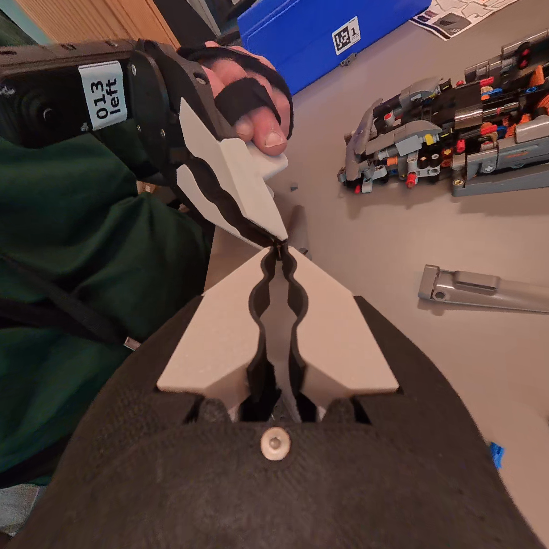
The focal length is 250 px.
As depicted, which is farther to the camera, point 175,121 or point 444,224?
point 444,224

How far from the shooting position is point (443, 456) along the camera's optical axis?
51mm

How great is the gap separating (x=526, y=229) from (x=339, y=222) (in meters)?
0.132

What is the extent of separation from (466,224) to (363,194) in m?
0.093

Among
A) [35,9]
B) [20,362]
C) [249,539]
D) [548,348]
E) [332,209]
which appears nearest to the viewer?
[249,539]

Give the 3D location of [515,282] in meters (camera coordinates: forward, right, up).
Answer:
(0.147, 0.145, -0.004)

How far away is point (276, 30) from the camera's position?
355 mm

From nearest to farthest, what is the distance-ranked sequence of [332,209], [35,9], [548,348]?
[548,348] → [332,209] → [35,9]

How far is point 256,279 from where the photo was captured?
103 mm

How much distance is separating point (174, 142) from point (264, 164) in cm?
6.9

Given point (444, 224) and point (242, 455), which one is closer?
point (242, 455)

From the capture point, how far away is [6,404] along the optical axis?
0.579ft

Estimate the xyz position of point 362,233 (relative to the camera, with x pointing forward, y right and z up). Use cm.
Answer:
(22.3, 8.0, 3.8)

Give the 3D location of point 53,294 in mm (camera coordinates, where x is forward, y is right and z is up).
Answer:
(197, -172, -15)

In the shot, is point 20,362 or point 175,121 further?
point 20,362

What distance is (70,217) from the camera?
238 mm

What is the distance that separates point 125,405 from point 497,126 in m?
0.260

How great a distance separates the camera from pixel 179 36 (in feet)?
3.192

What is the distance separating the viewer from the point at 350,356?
0.235 feet

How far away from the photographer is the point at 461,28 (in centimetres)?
30.5

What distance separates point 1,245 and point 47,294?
52mm

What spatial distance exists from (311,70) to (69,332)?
0.491 m

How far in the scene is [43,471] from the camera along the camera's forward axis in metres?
0.241
